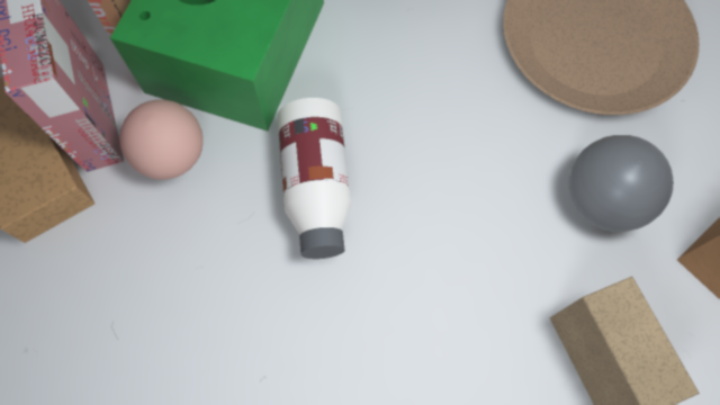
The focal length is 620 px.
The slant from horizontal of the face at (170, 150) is 50°.
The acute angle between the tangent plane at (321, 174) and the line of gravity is 78°.
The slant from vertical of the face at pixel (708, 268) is 0°.
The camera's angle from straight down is 21°.
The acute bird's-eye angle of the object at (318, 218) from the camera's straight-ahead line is 7°.
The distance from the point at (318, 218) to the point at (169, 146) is 11.3cm.
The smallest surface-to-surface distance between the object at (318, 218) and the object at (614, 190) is 15.1cm.
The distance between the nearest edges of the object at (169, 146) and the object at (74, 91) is 0.8cm.
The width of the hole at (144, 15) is 0.8cm.
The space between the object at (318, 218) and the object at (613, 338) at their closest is 14.6cm.
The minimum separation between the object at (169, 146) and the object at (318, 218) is 5.4cm.
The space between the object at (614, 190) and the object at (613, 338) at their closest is 4.3cm.
